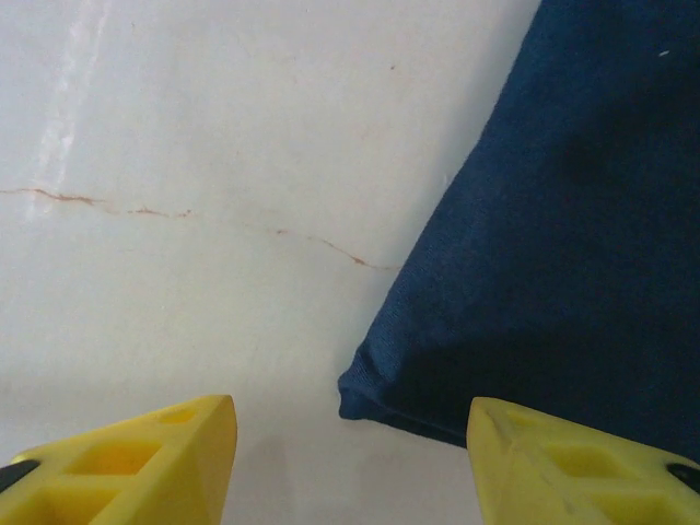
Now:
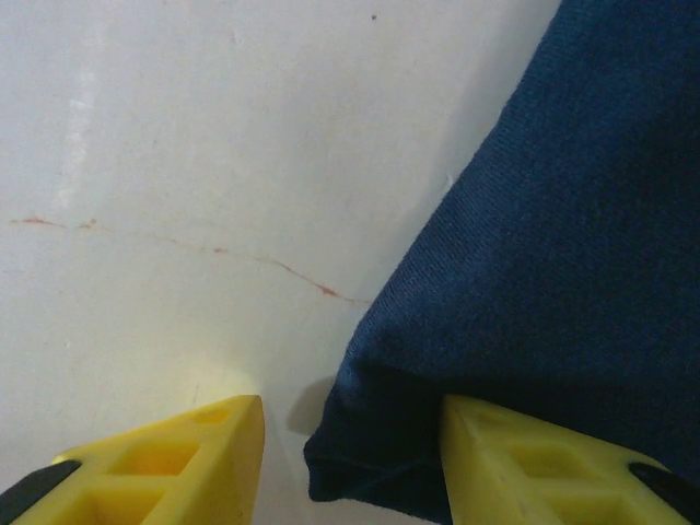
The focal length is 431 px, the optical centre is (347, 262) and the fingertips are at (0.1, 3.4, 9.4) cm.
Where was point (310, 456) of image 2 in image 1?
[341, 385]
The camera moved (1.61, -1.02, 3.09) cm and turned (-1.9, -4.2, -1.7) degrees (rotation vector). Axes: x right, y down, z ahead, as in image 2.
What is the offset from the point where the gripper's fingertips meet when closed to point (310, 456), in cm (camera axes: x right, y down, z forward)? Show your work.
Match in image 1: (341, 385)
Lens distortion: small
Corrected for the turn = (341, 385) rotated by (1.9, 4.2, 1.7) degrees = (369, 370)
Shift in y = 370 - 456 = -86 px
Pixels from centre = 370 - 262 = 108 px
Depth = (focal length * move down - pixels from centre * move ahead) / shift = (431 * (-1.02) - 108 * 3.09) / (-86) = (-439.62 - 333.72) / (-86) = -773.34 / (-86) = 9.0 cm
Right of the camera = (x - centre x) * depth / focal length = (310 - 347) * 9.0 / 431 = -0.8 cm
Down from the camera = (y - centre y) * depth / focal length = (456 - 262) * 9.0 / 431 = 4.1 cm
From the fingertips = (right, down, depth) - fingertips = (-0.8, 4.1, 9.0) - (0.1, 3.4, 9.4) = (-0.9, 0.7, -0.4) cm
Between the fingers? yes
